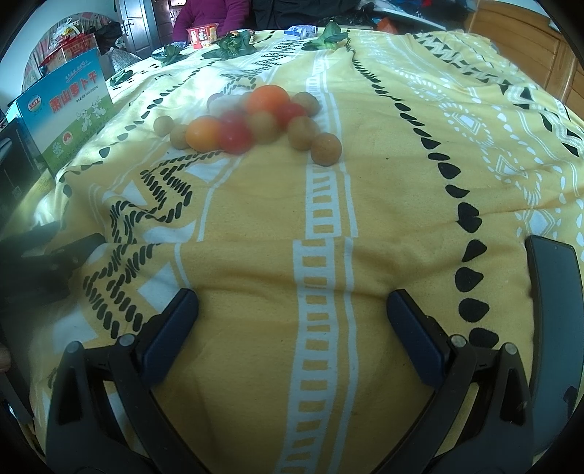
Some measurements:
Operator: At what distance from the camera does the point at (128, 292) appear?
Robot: The point at (128, 292) sits about 10.0 cm away.
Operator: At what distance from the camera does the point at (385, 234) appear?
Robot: The point at (385, 234) sits about 10.4 cm away.
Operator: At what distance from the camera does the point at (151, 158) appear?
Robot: The point at (151, 158) sits about 17.6 cm away.
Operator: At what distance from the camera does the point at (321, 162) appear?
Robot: The point at (321, 162) sits about 14.4 cm away.
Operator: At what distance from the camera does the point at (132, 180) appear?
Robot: The point at (132, 180) sits about 14.6 cm away.
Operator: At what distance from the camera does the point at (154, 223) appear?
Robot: The point at (154, 223) sits about 11.0 cm away.
